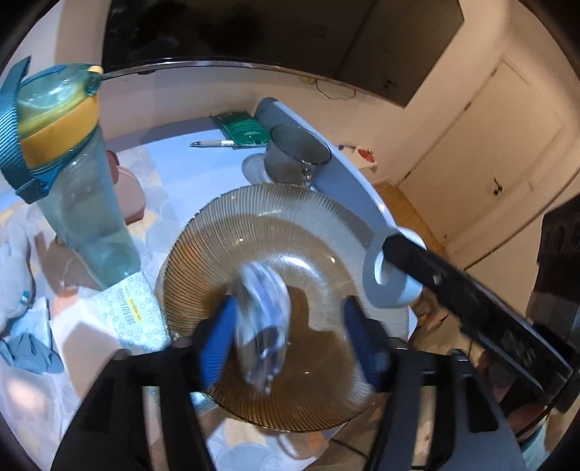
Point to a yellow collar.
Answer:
[63,136]

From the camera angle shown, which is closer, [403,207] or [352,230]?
[352,230]

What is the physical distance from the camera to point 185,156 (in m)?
0.329

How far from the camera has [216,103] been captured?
0.394 metres

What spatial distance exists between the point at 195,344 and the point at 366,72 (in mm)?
606

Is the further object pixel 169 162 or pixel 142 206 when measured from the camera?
pixel 169 162

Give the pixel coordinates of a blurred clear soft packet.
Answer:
(263, 326)

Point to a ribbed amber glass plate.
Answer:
(254, 210)

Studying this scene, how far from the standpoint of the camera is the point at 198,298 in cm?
20.6

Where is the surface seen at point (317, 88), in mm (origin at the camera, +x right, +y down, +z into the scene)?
(83, -426, 511)

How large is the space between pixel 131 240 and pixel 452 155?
2326 millimetres

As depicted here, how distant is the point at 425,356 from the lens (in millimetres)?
65

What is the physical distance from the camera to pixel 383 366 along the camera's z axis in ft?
0.215

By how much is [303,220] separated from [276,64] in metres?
0.269

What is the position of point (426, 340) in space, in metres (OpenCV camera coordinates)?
(0.755, 0.534, 0.956)

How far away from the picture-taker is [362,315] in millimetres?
94

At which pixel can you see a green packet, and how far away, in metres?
[243, 129], 0.402 metres

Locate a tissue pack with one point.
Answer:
(134, 312)

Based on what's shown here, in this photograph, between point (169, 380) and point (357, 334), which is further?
point (357, 334)

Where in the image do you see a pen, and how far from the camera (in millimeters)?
(214,144), 364 millimeters

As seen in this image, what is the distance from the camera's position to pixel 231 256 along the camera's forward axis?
0.255m

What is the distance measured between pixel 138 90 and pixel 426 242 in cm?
232.0

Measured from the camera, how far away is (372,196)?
1.100 feet
